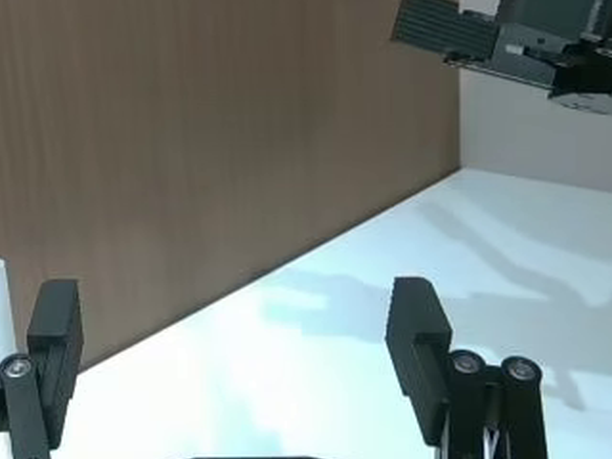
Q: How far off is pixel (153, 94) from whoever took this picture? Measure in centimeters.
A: Around 55.0 cm.
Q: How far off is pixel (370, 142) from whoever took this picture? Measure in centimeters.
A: Around 77.6 cm.
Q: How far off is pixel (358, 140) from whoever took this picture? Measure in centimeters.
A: Around 76.2 cm.
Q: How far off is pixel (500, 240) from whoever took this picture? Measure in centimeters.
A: Around 74.1 cm.
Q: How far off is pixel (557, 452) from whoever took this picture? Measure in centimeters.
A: Around 46.5 cm.
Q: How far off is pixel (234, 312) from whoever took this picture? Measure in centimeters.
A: Around 62.7 cm.
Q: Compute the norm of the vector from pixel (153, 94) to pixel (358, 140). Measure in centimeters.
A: Roughly 26.9 cm in a straight line.
